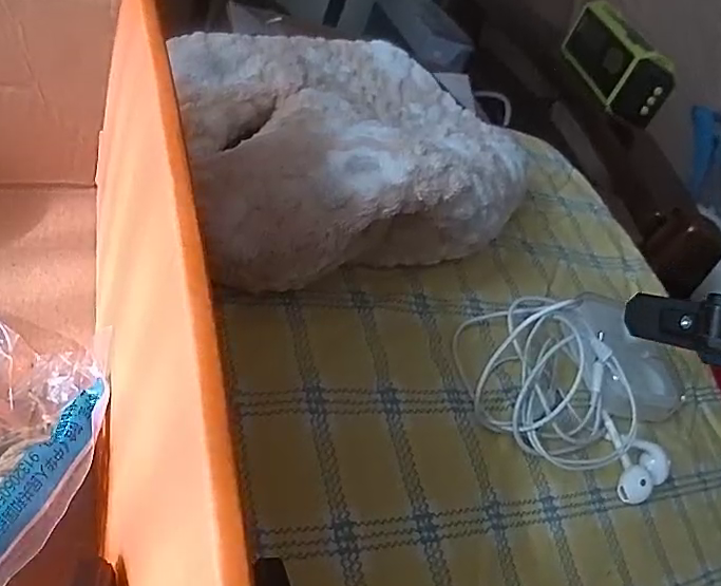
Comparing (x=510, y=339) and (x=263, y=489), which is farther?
(x=510, y=339)

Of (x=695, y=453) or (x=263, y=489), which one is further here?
(x=695, y=453)

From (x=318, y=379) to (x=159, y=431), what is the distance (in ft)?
0.384

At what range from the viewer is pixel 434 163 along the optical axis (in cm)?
22.4

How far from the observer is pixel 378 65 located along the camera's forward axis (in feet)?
1.130

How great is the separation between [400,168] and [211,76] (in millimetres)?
107

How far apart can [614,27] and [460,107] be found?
0.429 m

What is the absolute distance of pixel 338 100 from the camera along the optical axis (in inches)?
11.28

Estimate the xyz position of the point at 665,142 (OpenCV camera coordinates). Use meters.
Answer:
(0.486, -0.247, 0.923)

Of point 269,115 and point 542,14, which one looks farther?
point 542,14

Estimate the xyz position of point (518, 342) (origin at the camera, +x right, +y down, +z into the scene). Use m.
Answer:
(0.070, 0.019, 0.279)

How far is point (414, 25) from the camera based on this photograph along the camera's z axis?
3.117 ft

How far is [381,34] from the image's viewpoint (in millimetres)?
1052

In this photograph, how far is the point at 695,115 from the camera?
0.925m

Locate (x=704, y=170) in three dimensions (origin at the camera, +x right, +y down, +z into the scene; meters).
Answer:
(0.565, -0.215, 0.936)

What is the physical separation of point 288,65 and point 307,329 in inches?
5.24

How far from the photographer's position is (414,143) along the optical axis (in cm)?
23.0

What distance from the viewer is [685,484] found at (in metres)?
0.272

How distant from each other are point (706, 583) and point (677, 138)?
2.820 ft

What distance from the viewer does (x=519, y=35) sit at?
816 mm

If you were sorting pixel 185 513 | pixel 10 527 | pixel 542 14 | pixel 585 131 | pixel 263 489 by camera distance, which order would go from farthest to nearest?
1. pixel 542 14
2. pixel 585 131
3. pixel 263 489
4. pixel 10 527
5. pixel 185 513

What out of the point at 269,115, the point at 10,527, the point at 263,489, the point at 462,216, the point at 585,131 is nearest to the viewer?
the point at 10,527

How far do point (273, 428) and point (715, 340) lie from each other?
16.9 centimetres
